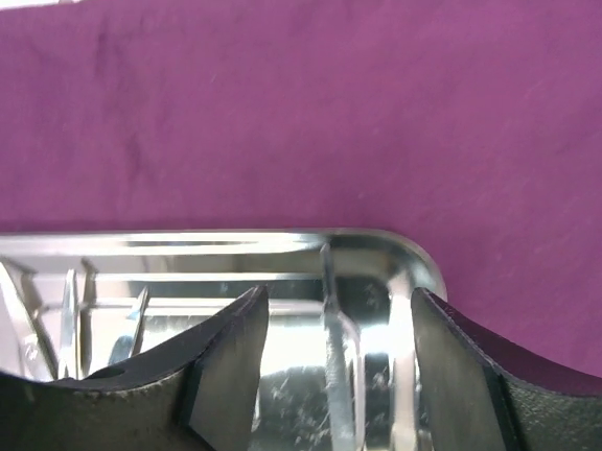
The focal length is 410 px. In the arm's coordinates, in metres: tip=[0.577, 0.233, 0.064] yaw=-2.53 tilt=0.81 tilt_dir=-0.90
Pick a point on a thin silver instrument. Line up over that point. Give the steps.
Thin silver instrument: pixel (340, 387)
Spot straight below the gripper: (345, 281)
Gap right in the picture ≈ -0.003 m
Gap up in the picture ≈ -0.052 m
Picture right, in the arm's axes = (cos(yaw), sin(yaw)) = (cos(-2.53), sin(-2.53)) = (-0.819, -0.574)
Picture up, in the arm's axes = (-sin(yaw), cos(yaw)) = (0.574, -0.819)
Move = gap right · picture right + gap up · picture up = -0.003 · (-0.819, -0.574) + (-0.052) · (0.574, -0.819) = (-0.027, 0.044) m
Target = tip + move = (0.577, 0.233) + (-0.027, 0.044) = (0.550, 0.277) m
Length of the move = √((-0.027)² + 0.044²) = 0.052 m
Already lined up (within 0.02 m)? 0.052 ≥ 0.02, so no
